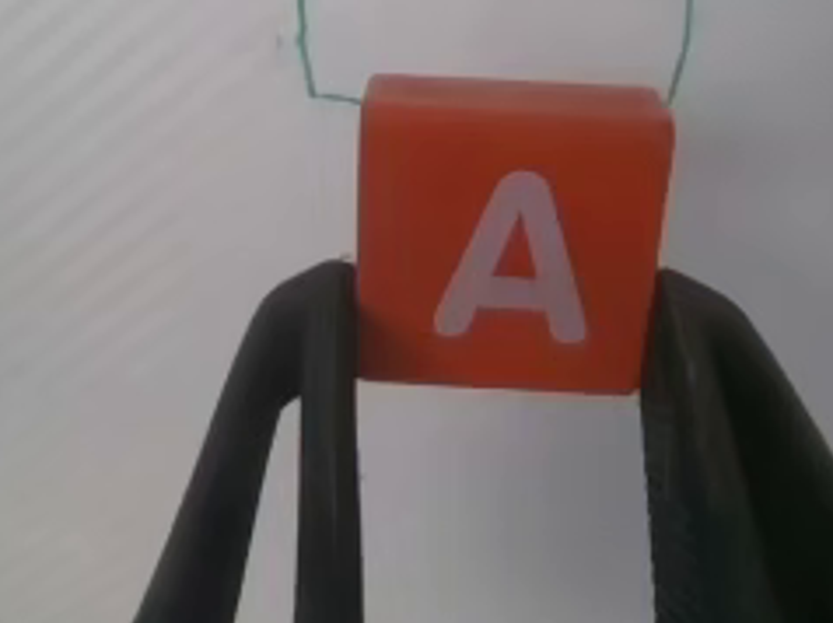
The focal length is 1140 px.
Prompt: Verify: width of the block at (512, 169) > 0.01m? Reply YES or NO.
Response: YES

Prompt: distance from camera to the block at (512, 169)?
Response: 111mm

